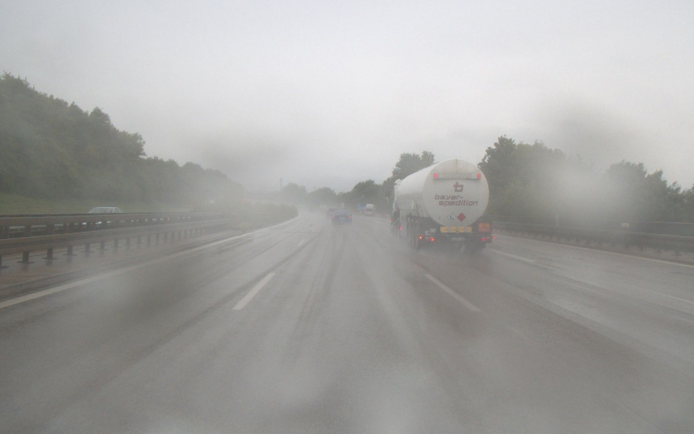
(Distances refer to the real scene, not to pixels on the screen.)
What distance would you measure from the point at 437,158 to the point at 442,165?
333mm

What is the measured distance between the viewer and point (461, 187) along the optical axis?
23.1 meters

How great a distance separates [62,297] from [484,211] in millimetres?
14562

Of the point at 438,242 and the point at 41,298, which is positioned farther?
the point at 438,242

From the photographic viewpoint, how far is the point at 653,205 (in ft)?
180

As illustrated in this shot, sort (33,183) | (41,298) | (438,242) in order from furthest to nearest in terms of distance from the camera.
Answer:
1. (33,183)
2. (438,242)
3. (41,298)

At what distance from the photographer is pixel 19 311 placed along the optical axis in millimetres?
10788

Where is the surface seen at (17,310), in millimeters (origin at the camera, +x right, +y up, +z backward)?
(-5201, -1416, -10831)

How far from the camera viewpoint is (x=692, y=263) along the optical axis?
20.1m

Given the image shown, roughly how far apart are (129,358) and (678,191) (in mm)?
57731

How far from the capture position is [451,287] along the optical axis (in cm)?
2317

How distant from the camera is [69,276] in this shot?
15.8m

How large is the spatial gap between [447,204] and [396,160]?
2250 mm

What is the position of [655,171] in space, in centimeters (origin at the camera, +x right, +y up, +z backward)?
(3055, 426, -6646)

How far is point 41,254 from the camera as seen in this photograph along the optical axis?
52.8ft

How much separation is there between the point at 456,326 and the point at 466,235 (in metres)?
2.98

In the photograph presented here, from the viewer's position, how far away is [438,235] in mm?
23194

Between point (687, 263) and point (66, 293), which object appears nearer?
point (66, 293)

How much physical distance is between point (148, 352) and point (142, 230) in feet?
61.7

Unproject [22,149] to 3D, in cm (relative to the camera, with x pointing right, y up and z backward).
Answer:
(-3780, 757, -7973)

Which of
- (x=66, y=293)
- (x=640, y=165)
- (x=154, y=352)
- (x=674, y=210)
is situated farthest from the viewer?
(x=640, y=165)

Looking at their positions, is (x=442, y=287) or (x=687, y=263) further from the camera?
(x=442, y=287)

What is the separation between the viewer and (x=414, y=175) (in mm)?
23215
